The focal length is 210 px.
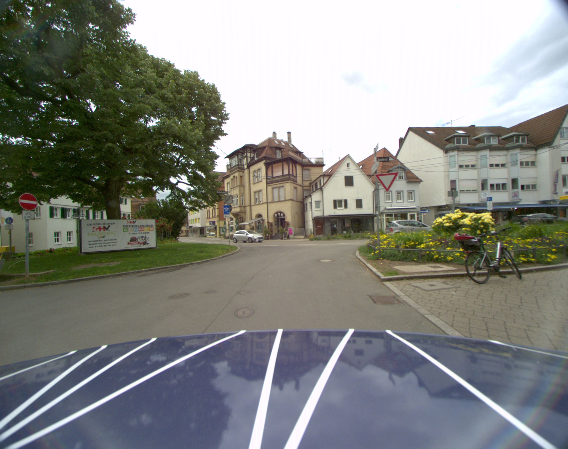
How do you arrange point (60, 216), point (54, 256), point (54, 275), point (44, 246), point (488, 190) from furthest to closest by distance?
point (488, 190), point (60, 216), point (44, 246), point (54, 256), point (54, 275)

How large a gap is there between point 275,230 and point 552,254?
82.6 feet

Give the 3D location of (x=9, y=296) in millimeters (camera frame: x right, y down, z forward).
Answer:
(-8191, 2155, 6157)

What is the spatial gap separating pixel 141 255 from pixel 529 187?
43.3 m

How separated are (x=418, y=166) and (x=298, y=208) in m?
19.0

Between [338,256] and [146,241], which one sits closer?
[338,256]

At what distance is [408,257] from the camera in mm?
7394

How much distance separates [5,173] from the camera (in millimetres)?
8143

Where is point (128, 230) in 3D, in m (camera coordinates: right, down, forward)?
(-9.13, 0.36, 12.25)

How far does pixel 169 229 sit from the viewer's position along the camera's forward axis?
26931 mm

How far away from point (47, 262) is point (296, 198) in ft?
80.9

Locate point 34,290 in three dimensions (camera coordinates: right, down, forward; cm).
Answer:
(-783, 207, 650)

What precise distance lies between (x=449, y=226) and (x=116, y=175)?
49.2ft

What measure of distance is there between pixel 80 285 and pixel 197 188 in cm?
1250

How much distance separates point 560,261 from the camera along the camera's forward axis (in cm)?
614

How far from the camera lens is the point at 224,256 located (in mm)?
11386

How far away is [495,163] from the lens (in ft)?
89.7

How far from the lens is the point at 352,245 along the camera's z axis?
14556mm

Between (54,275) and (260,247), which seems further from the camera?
(260,247)

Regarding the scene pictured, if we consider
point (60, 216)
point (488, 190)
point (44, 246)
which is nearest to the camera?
point (44, 246)

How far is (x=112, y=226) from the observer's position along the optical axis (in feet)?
38.6

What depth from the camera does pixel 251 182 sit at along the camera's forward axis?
3352 cm

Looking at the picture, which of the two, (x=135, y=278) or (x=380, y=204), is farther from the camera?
(x=380, y=204)
